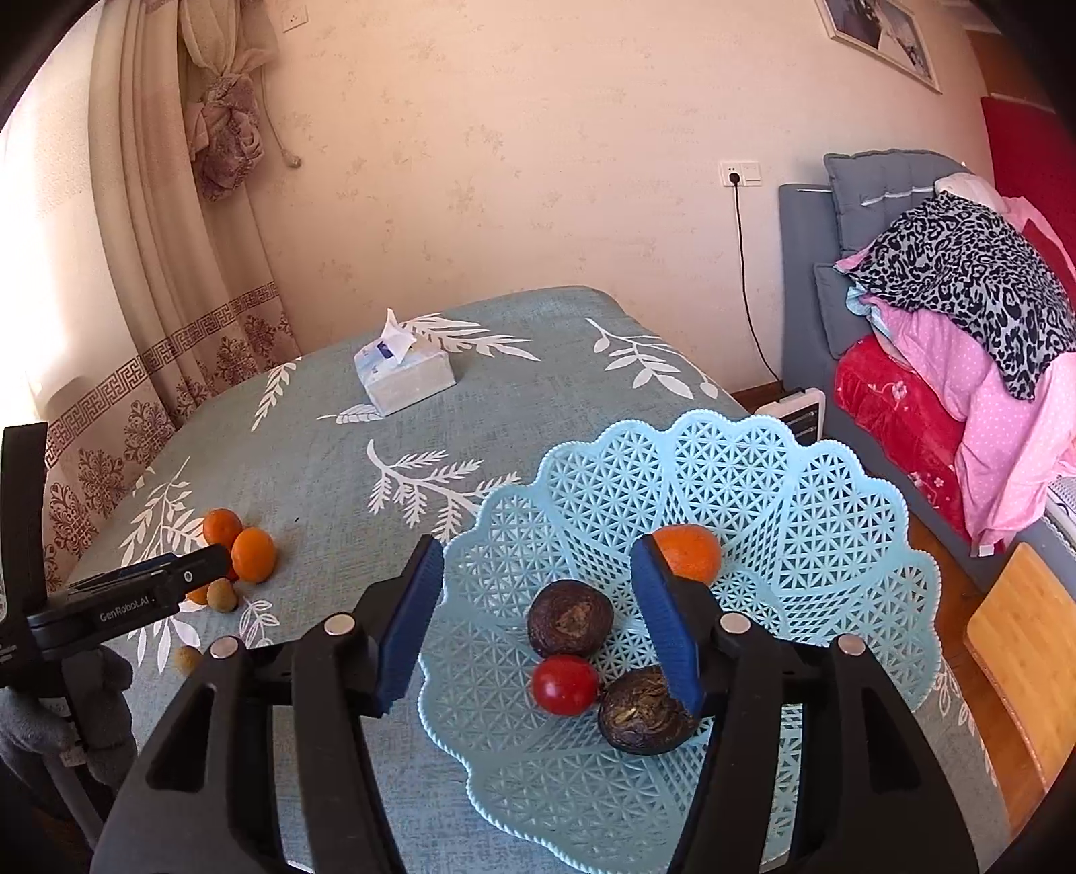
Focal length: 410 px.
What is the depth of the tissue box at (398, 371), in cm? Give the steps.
True span ~ 9.1 cm
Edge pixels: (364, 387), (444, 351)
Apparent span = sqrt((444 - 364)**2 + (387 - 351)**2) = 88 px
Distance from the camera = focal length * true span / apparent span = 410 * 9.1 / 88 = 42.4 cm
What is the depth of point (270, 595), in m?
0.24
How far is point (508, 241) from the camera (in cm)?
110.0
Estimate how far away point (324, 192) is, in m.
0.93
